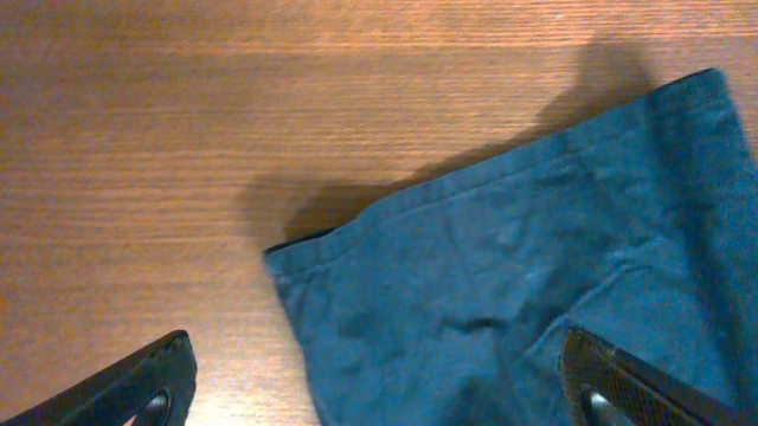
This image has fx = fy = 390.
the navy shorts seen at <588, 232> horizontal side vs hand: right
jaw tips to the navy shorts seen at <588, 232> forward along the approach axis (inches): 5
